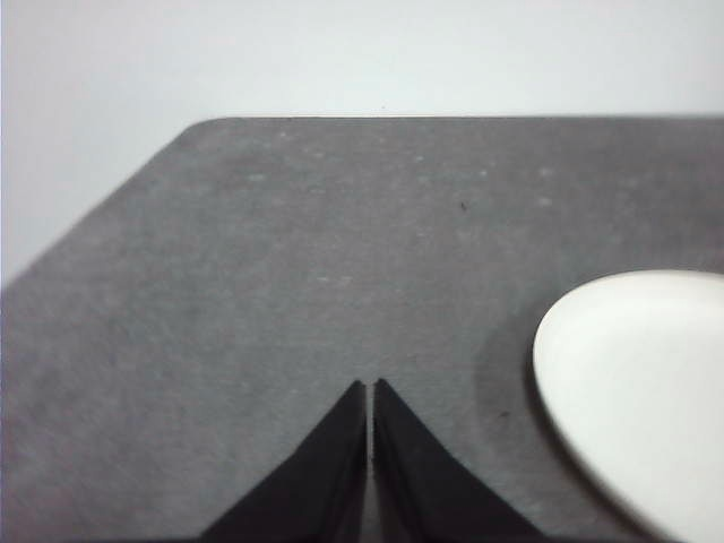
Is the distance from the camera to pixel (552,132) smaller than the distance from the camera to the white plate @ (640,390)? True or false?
False

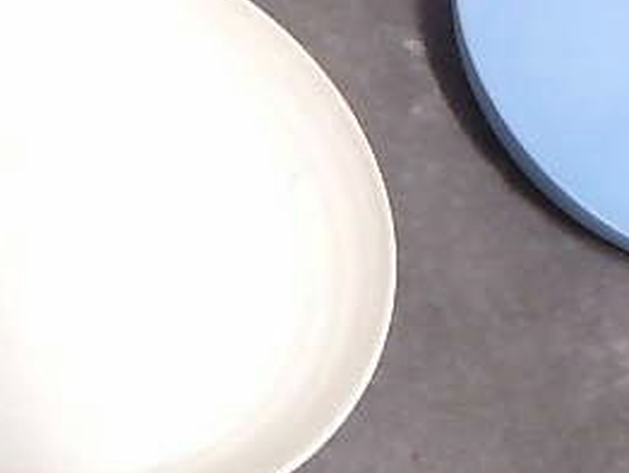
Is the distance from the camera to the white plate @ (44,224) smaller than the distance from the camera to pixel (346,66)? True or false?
True

